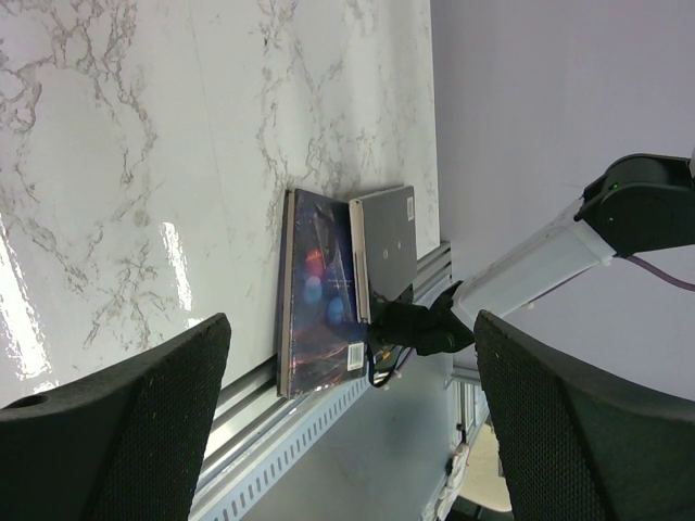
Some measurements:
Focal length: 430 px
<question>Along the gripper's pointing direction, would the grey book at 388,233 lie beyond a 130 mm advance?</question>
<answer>Yes</answer>
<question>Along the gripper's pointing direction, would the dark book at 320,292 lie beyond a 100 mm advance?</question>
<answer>Yes</answer>
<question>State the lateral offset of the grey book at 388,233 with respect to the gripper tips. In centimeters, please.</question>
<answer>Right 4.8 cm</answer>
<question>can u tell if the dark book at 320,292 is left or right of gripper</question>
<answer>Left</answer>
